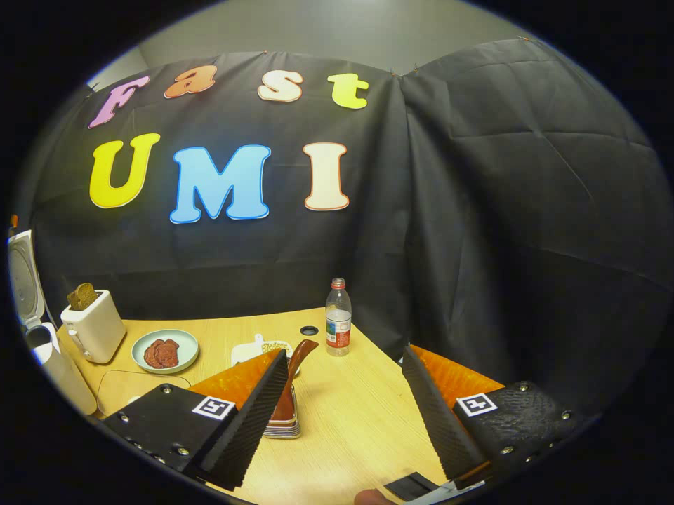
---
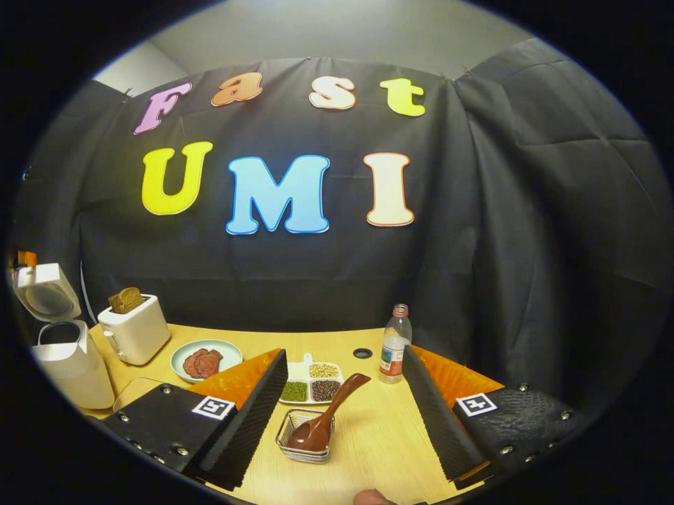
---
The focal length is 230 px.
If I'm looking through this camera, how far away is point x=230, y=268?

Roughly 72.9 cm

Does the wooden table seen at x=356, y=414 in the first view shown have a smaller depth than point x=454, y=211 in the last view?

Yes

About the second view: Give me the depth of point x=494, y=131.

Roughly 59.7 cm

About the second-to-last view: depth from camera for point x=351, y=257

Roughly 88.8 cm

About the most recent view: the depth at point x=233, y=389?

Roughly 7.8 cm

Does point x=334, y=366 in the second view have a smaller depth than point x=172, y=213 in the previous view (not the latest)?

Yes

